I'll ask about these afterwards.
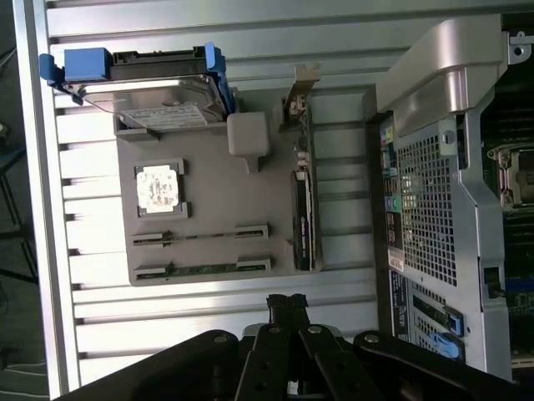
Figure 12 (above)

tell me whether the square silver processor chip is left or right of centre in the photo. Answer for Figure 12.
Left.
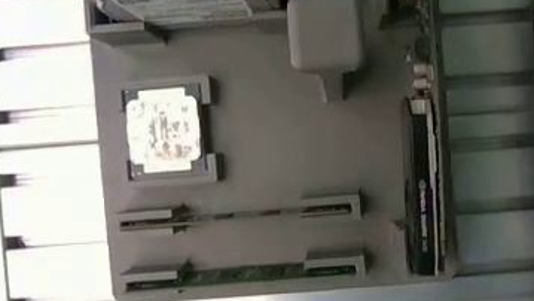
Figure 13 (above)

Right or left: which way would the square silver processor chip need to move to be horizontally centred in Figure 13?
Right.
